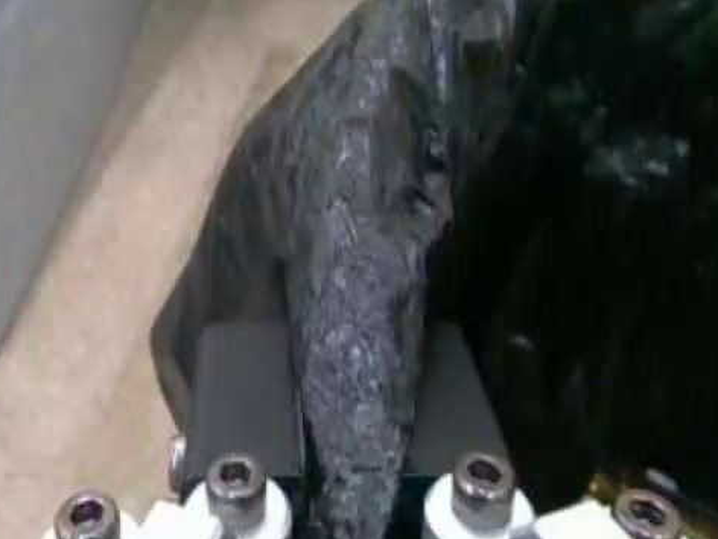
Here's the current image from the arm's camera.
Prompt: distance from camera to the surface at <697, 306>?
A: 8.3 inches
B: 81.1 inches
C: 17.7 inches
D: 37.9 inches
Response: A

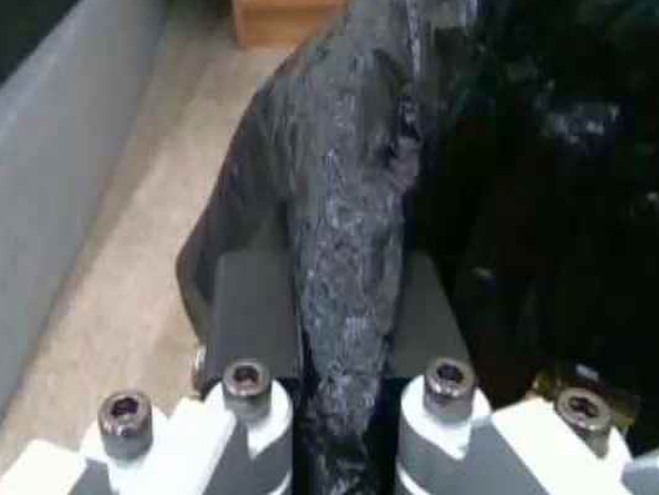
Prompt: distance from camera to the surface at <322, 130>?
A: 5.0 inches
B: 2.8 inches
Response: A

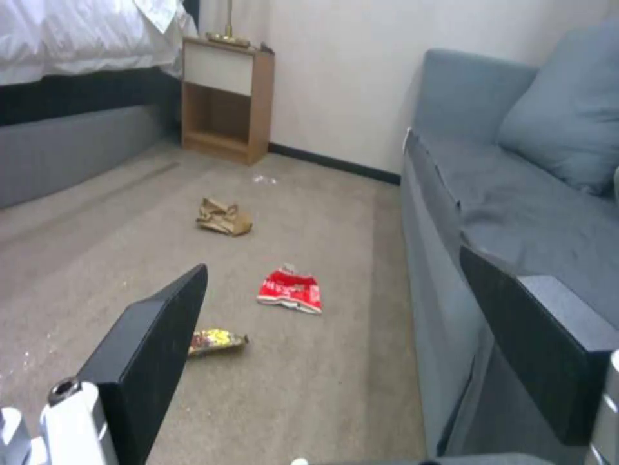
Prompt: distance from camera to the surface at <545, 90>?
A: 47.7 inches
B: 71.7 inches
C: 31.7 inches
D: 21.1 inches
Response: A

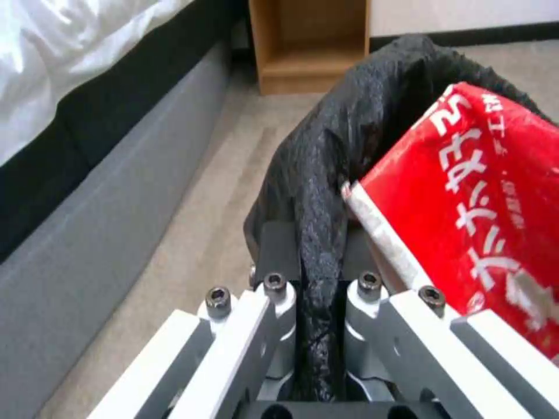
Prompt: distance from camera to the surface at <320, 21>?
A: 47.7 inches
B: 87.0 inches
Response: A

